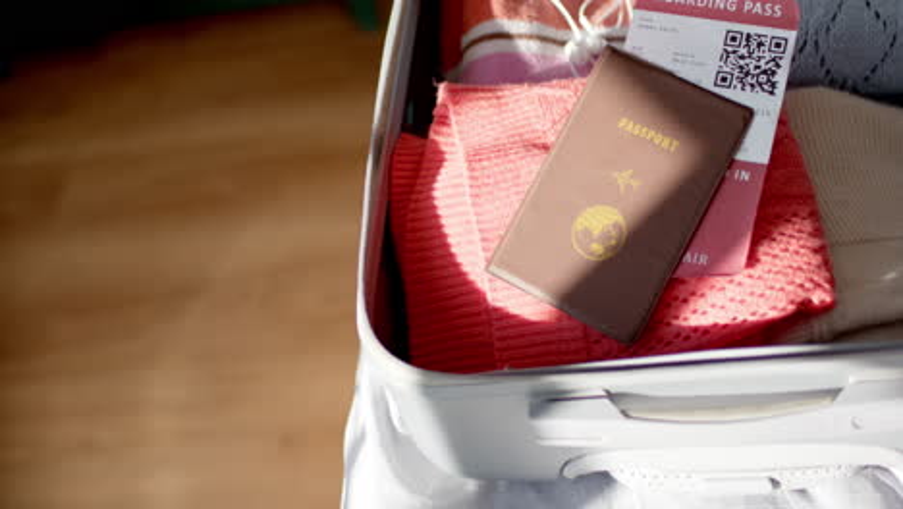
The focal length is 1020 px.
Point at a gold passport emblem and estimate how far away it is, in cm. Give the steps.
Location: (599, 232)
Edge pixels: (579, 253), (618, 213)
Size in pixels = sqrt((618 - 579)^2 + (253 - 213)^2) = 56 px
Physical size: about 2.9 cm
Depth = focal length * physical size / size in pixels = 1020 * 2.9 / 56 = 52.8 cm
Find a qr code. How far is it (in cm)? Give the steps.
Location: (751, 62)
Edge pixels: (714, 76), (786, 47)
Size in pixels = sqrt((786 - 714)^2 + (76 - 47)^2) = 78 px
Physical size: about 4.1 cm
Depth = focal length * physical size / size in pixels = 1020 * 4.1 / 78 = 53.6 cm
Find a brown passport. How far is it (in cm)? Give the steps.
Location: (620, 195)
Edge pixels: (558, 307), (682, 80)
Size in pixels = sqrt((682 - 558)^2 + (307 - 80)^2) = 259 px
Physical size: about 13.3 cm
Depth = focal length * physical size / size in pixels = 1020 * 13.3 / 259 = 52.4 cm
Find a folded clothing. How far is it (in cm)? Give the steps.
Location: (529, 330)
Edge pixels: (390, 214), (830, 288)
Size in pixels = sqrt((830 - 390)^2 + (288 - 214)^2) = 446 px
Physical size: about 23.8 cm
Depth = focal length * physical size / size in pixels = 1020 * 23.8 / 446 = 54.4 cm
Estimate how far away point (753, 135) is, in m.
0.534
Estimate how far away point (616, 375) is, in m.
0.448
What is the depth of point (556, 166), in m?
0.526
